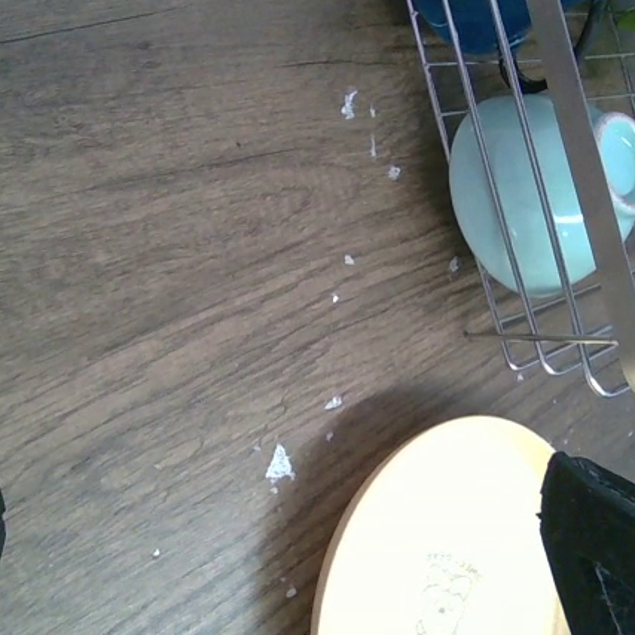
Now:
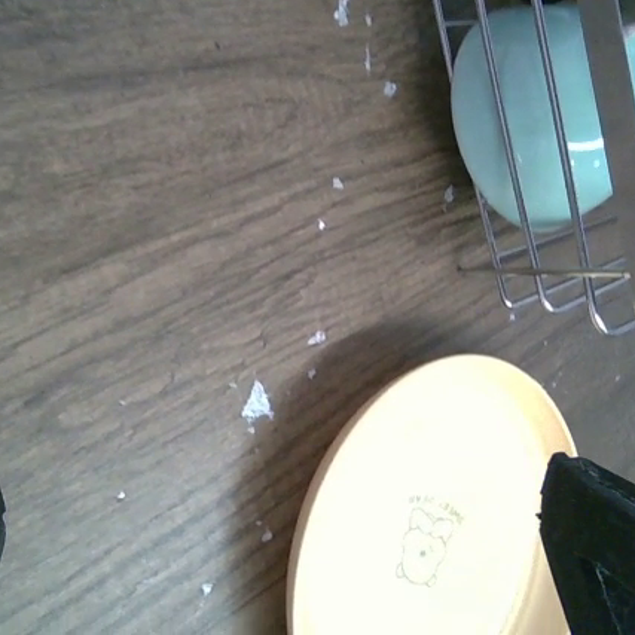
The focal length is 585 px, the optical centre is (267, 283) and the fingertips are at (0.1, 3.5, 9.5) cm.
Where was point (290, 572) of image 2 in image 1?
[313, 627]
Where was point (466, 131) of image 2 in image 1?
[464, 208]
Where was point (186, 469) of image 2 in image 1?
[215, 528]
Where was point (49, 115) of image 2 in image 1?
[94, 213]
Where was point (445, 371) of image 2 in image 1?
[456, 431]
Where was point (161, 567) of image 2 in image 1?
[193, 622]
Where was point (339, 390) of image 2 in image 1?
[356, 451]
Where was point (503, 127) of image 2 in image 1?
[496, 203]
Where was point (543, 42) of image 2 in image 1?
[526, 131]
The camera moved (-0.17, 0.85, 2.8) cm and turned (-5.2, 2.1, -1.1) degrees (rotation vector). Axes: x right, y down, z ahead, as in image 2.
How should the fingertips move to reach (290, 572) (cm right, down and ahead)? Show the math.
Same point in image 1: (313, 627)
Lens distortion: small, but the point shifts too little to triangulate reliably
Depth ~ 23.5 cm
Right of the camera ~ 0.9 cm
Down from the camera ~ 11.8 cm
From the fingertips = (right, down, depth) - fingertips = (0.9, 11.8, 23.5) - (0.1, 3.5, 9.5) = (0.8, 8.3, 14.0) cm
Would the fingertips close on that exact spot? no
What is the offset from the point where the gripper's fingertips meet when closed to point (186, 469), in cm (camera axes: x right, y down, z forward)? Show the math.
Same point in image 1: (215, 528)
Lens distortion: small
With the camera's turn undone = (215, 528) rotated by (5.2, -2.1, 1.1) degrees = (191, 467)
Shift in x = 191 - 186 = 5 px, too small to triangulate
Depth ~ 23.9 cm
Right of the camera = (x - centre x) * depth / focal length = (186 - 267) * 23.9 / 585 = -3.3 cm
Down from the camera = (y - centre y) * depth / focal length = (469 - 283) * 23.9 / 585 = 7.6 cm
From the fingertips = (right, down, depth) - fingertips = (-3.3, 7.6, 23.9) - (0.1, 3.5, 9.5) = (-3.4, 4.1, 14.4) cm
Would the fingertips close on that exact spot? no
